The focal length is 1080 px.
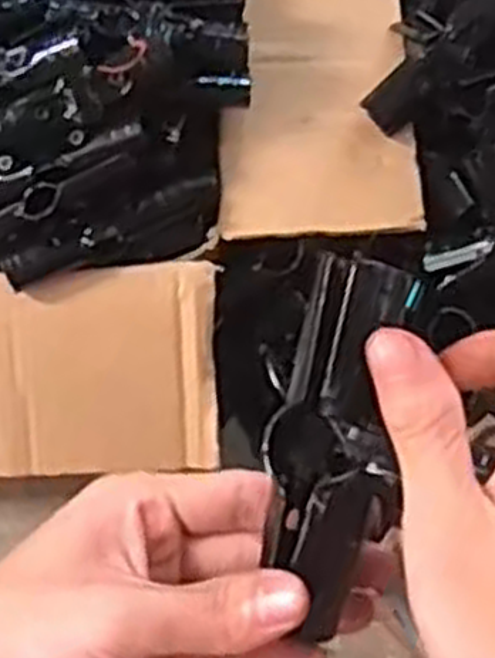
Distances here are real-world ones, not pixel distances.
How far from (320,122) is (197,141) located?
91 mm

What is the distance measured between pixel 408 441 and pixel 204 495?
92 mm

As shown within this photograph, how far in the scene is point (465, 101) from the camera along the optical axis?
2.296 feet

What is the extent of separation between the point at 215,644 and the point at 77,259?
0.384m

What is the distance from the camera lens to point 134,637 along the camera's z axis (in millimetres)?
351

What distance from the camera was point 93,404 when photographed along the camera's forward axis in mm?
728

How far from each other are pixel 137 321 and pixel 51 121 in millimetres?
144

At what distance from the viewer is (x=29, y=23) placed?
0.669 metres

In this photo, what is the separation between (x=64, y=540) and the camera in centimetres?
37.6

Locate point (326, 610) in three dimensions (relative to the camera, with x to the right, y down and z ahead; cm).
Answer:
(2.6, 9.3, 38.4)

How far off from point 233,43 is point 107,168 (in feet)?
0.380

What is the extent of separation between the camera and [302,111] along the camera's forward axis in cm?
72.9

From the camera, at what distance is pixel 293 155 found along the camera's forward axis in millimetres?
724

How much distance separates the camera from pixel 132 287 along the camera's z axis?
0.708m

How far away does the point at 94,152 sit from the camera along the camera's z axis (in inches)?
26.44

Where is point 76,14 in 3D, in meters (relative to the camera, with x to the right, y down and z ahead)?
(-0.110, -0.202, 0.672)

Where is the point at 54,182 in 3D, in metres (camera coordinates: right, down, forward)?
(-0.122, -0.093, 0.676)
